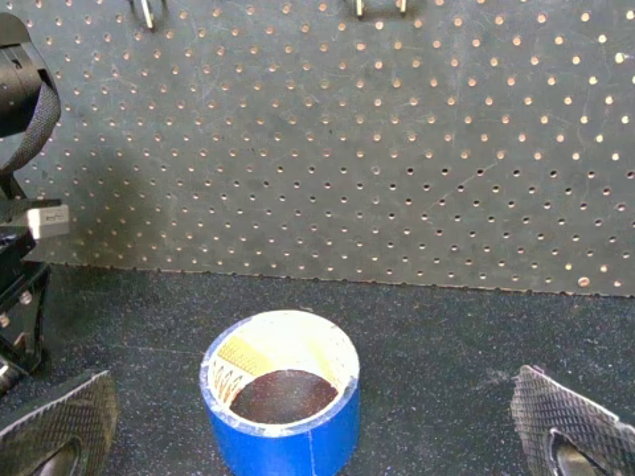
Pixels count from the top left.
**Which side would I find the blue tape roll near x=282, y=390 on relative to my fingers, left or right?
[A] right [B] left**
[B] left

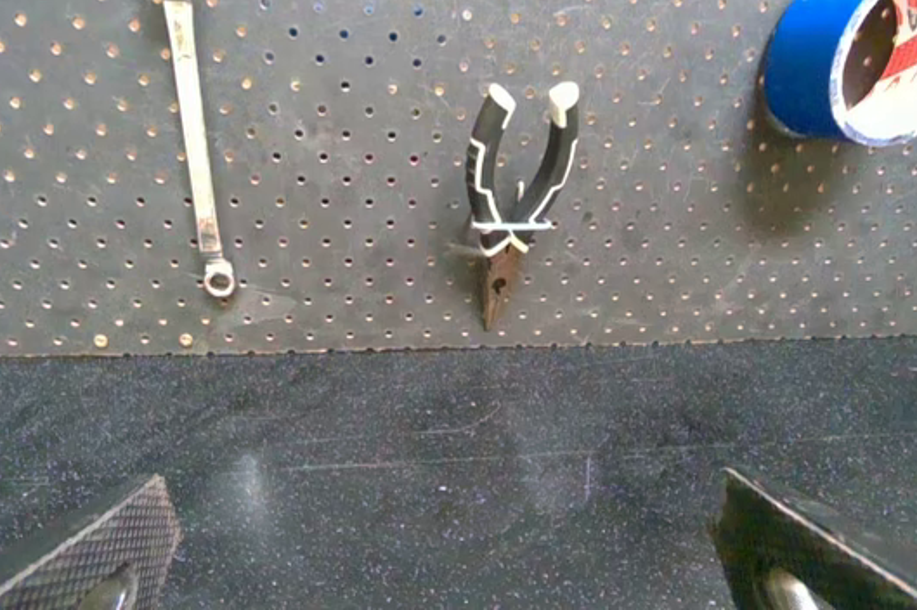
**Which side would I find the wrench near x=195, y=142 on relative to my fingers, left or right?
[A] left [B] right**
[A] left

